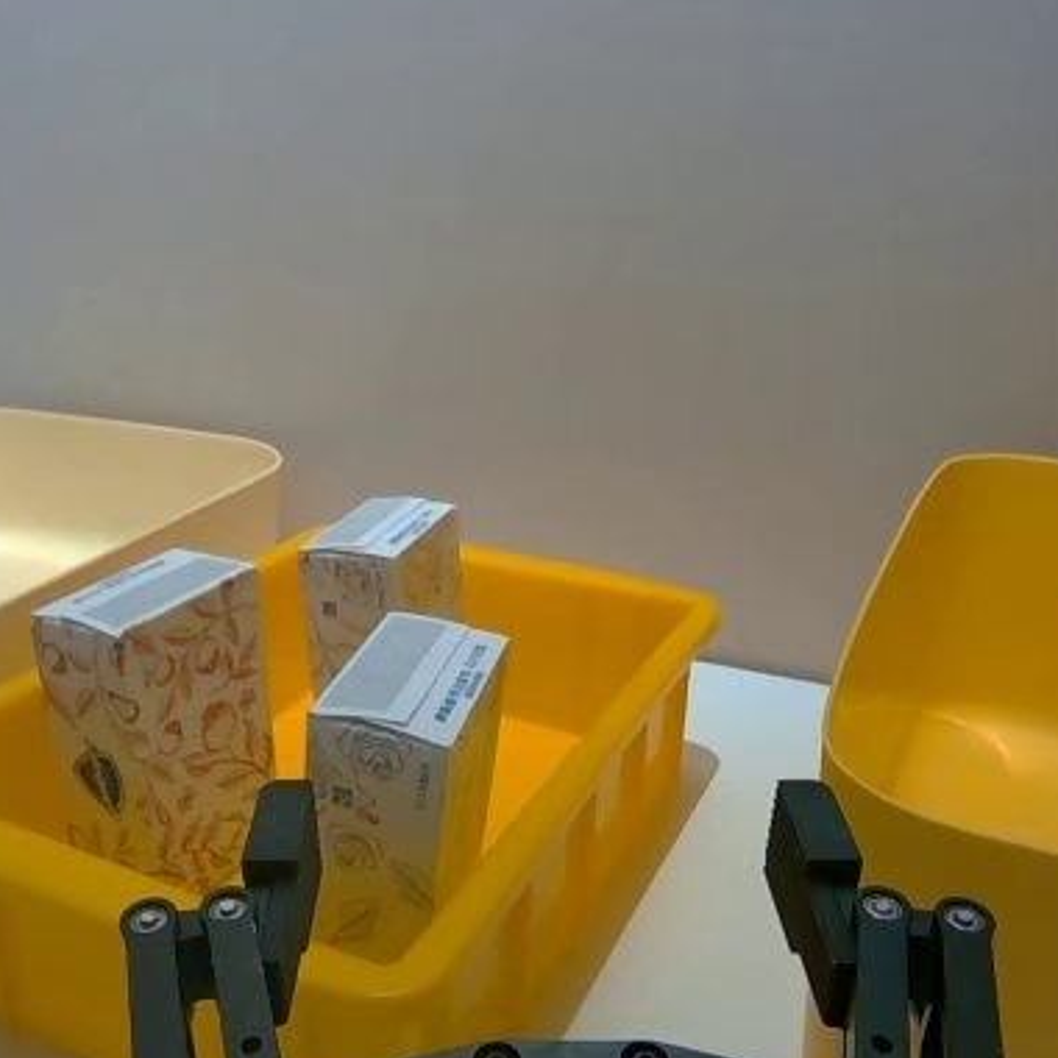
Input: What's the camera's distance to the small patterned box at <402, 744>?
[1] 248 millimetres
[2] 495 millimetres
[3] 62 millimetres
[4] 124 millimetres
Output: [1]
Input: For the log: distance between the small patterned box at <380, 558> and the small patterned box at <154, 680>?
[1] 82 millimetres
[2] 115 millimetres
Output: [1]
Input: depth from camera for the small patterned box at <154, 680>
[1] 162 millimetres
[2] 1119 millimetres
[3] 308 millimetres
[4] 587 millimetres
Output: [3]
